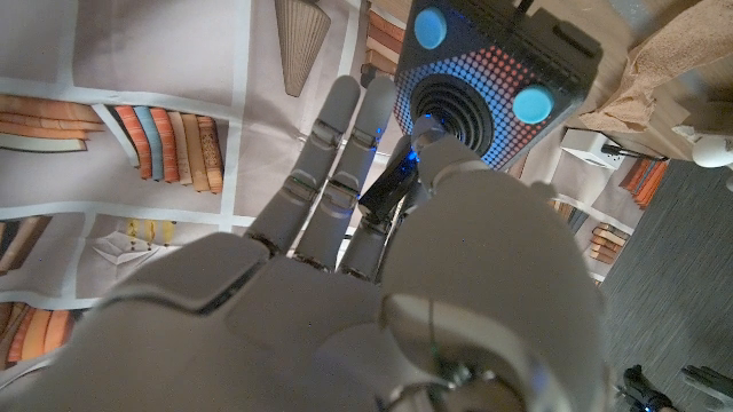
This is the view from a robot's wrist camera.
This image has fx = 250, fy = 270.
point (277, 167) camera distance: 43.3 cm
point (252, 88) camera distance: 39.8 cm
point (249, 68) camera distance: 38.4 cm
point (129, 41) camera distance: 32.4 cm
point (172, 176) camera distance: 38.6 cm
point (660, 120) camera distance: 41.1 cm
